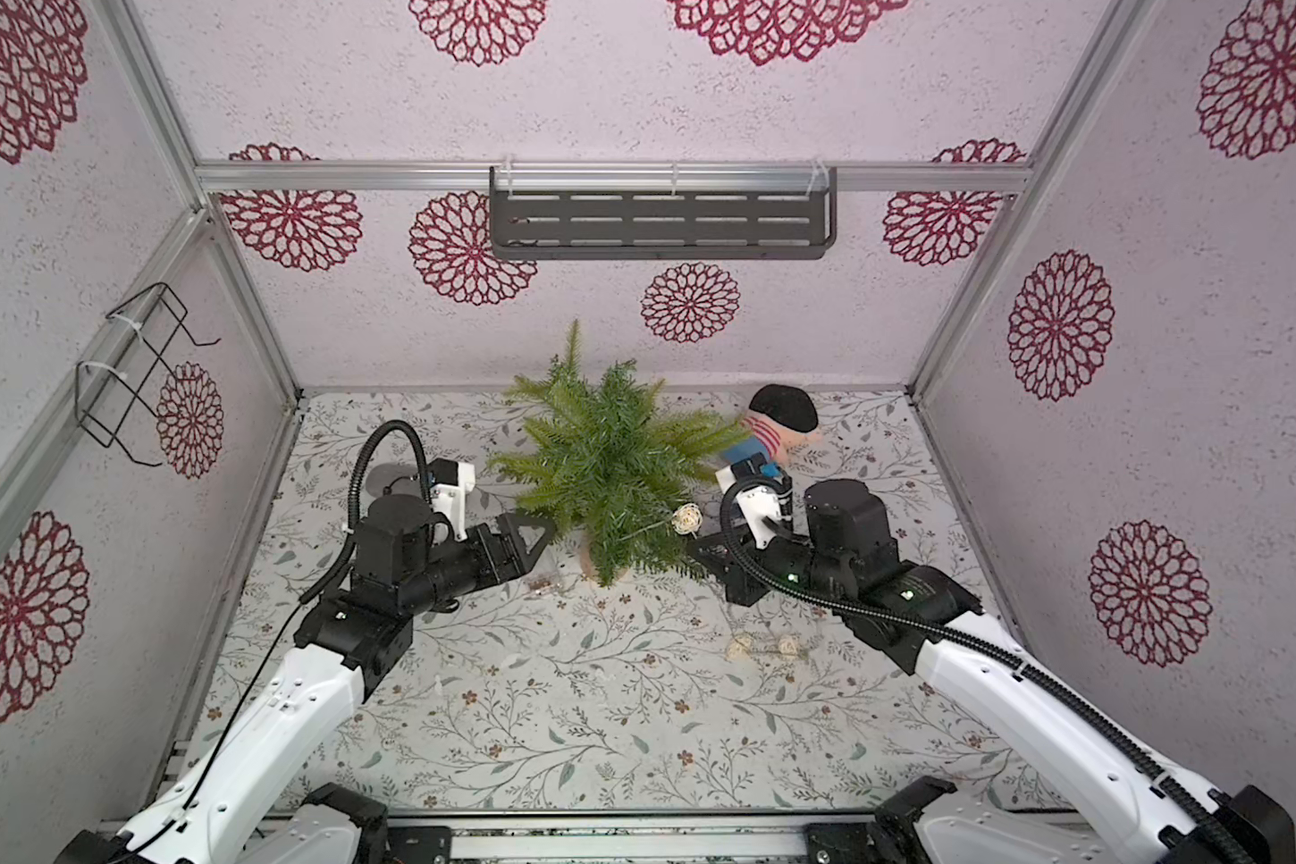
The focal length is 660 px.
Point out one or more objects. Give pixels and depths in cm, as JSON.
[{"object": "small green christmas tree", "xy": [610, 465], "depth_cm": 76.9}]
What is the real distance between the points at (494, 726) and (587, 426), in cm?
41.5
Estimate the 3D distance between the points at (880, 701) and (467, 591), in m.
0.577
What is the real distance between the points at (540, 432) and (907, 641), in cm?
43.8
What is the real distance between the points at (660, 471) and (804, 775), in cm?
42.0
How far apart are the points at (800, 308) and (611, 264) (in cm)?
34.5
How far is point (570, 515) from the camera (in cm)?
76.3
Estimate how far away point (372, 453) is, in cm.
59.7
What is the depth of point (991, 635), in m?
0.518
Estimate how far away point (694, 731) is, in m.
0.855
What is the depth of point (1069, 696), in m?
0.472
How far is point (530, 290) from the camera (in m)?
1.122
